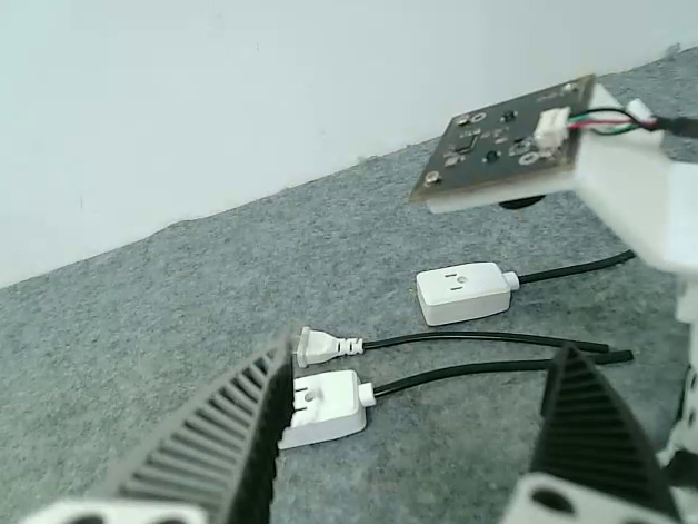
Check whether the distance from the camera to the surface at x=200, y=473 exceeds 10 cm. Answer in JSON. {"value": false}
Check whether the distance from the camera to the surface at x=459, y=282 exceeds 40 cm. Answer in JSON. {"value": false}
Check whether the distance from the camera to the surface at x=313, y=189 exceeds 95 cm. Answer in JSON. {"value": false}
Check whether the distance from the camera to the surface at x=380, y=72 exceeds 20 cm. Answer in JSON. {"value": true}
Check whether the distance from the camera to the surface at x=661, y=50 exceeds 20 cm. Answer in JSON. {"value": true}
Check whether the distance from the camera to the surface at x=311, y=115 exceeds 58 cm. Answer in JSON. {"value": false}
